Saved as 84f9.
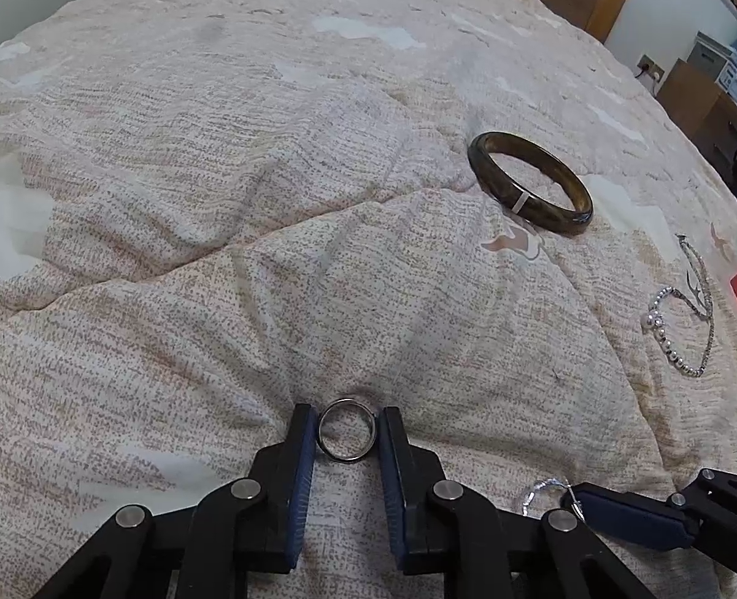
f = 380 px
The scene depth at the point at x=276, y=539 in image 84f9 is 2.3 in.
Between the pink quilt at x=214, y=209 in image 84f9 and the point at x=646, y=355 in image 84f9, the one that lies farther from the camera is the point at x=646, y=355 in image 84f9.
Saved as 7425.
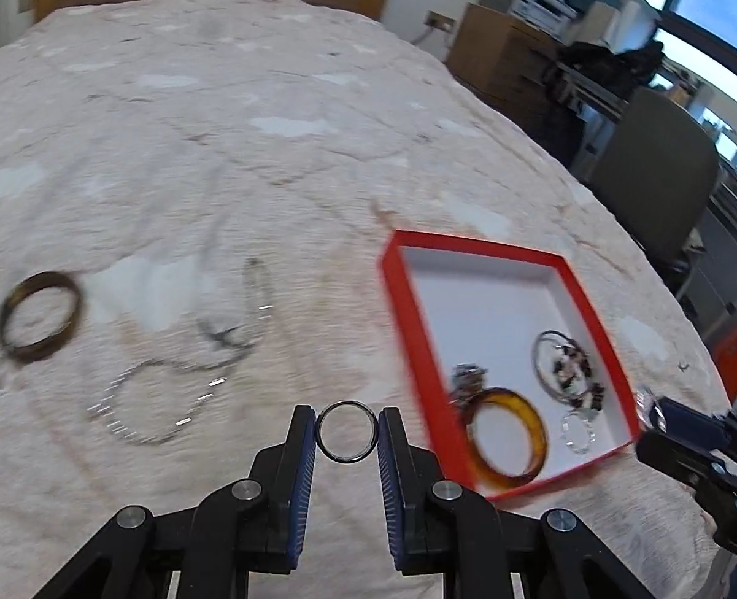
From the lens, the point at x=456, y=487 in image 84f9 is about 2.9 in away.
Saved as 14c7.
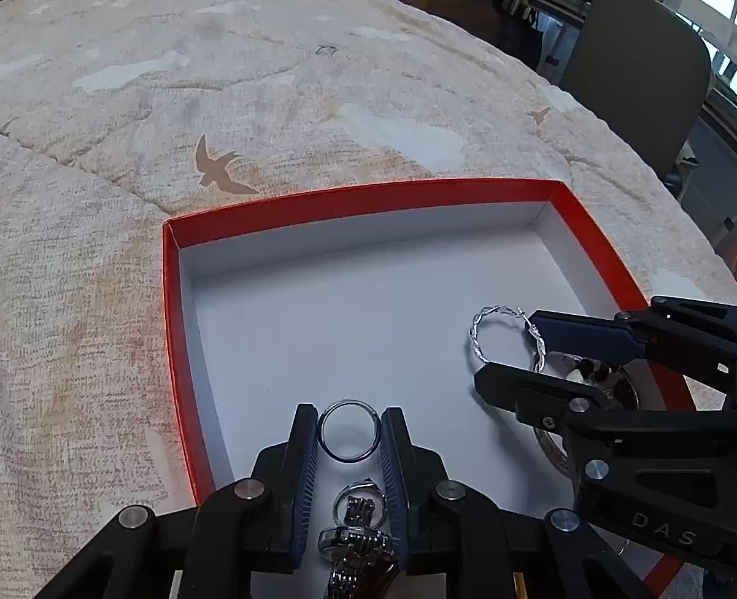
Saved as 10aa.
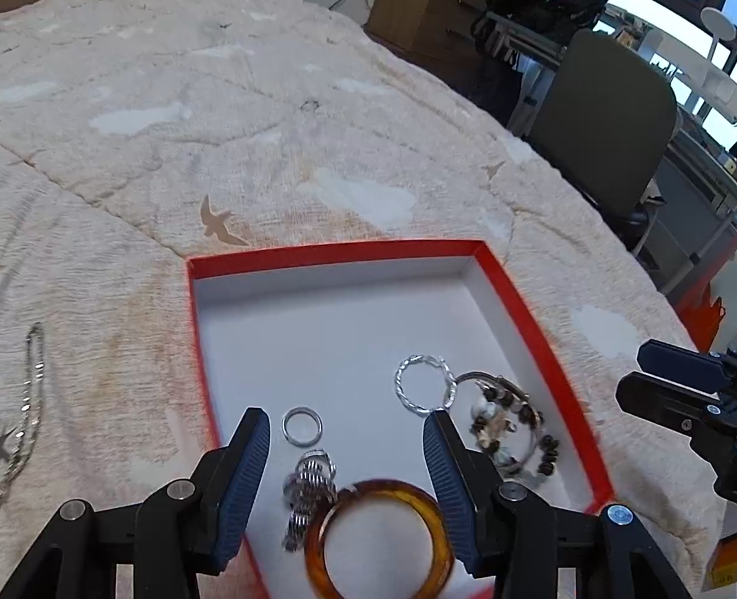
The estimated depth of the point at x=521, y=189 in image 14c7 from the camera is 7.4 in.
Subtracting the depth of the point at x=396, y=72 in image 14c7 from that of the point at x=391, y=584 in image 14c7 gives -9.6 in.
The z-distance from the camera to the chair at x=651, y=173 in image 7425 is 34.4 in.
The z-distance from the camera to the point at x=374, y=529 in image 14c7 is 4.1 in.
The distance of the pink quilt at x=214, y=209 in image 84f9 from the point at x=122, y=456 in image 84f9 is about 2.9 in.
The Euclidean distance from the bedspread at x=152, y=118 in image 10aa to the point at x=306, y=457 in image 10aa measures 14.8 in.
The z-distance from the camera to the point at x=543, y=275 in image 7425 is 14.8 in.
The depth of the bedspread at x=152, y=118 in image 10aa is 12.8 in.
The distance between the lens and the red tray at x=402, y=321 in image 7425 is 10.4 in.
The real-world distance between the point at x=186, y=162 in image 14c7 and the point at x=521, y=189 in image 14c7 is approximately 7.1 in.
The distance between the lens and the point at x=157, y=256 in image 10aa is 8.3 in.
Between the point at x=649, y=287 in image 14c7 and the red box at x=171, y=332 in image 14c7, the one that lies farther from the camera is the point at x=649, y=287 in image 14c7.
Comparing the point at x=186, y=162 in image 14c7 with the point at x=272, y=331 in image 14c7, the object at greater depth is the point at x=186, y=162 in image 14c7.
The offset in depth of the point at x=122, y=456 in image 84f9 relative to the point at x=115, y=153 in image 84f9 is -1.5 in.
